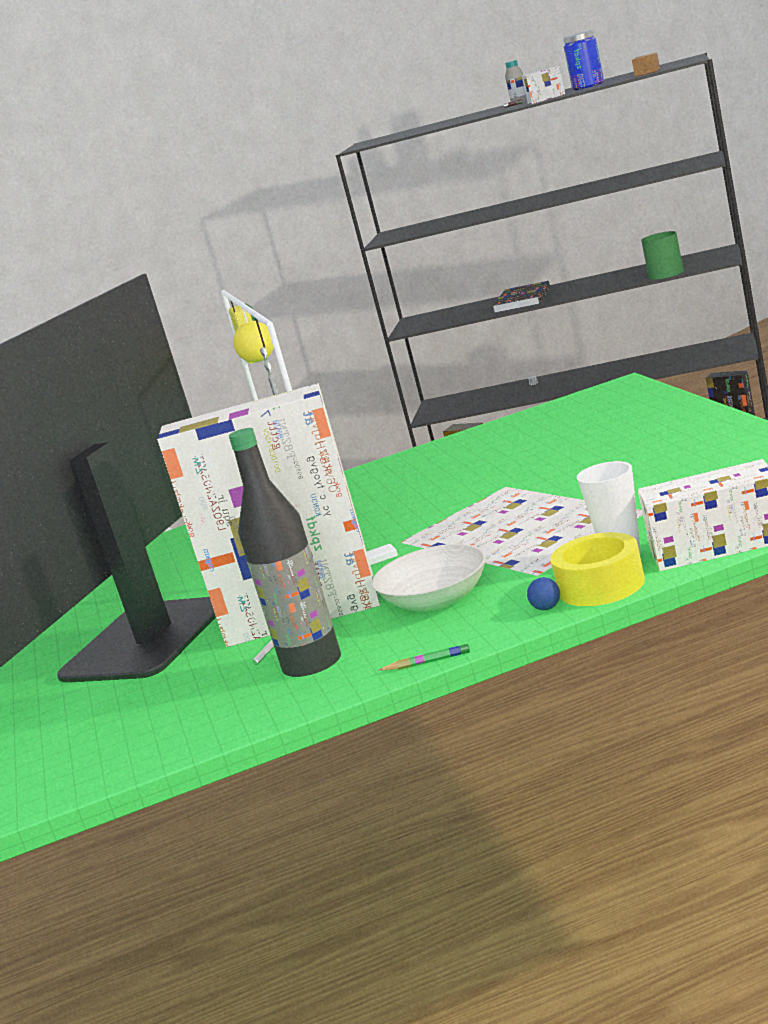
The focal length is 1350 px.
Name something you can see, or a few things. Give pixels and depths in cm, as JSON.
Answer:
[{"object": "bottle", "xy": [282, 568], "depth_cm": 156.9}, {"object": "ball", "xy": [252, 341], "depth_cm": 198.4}]

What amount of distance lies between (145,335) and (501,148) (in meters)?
2.834

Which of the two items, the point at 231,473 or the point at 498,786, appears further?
the point at 498,786

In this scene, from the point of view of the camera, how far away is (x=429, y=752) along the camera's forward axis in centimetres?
283.1

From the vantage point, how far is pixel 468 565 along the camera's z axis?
5.730 ft

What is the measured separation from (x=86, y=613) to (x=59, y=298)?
1.910 m

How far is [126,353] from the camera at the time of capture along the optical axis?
73.74 inches

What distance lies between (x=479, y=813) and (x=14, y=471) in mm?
1285

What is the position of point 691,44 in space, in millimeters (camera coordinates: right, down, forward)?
(1116, -1697, 4894)

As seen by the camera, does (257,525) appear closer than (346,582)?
Yes

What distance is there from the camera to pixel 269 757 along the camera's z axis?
4.923ft

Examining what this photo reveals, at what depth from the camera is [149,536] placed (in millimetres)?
1879

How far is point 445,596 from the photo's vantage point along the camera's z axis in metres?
1.655

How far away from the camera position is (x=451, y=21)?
4.307 meters

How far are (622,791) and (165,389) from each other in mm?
1175

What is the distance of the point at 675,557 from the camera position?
1625 mm

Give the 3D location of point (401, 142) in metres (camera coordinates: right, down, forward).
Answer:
(0.055, -1.169, 4.265)

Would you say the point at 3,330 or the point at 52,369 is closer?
the point at 52,369
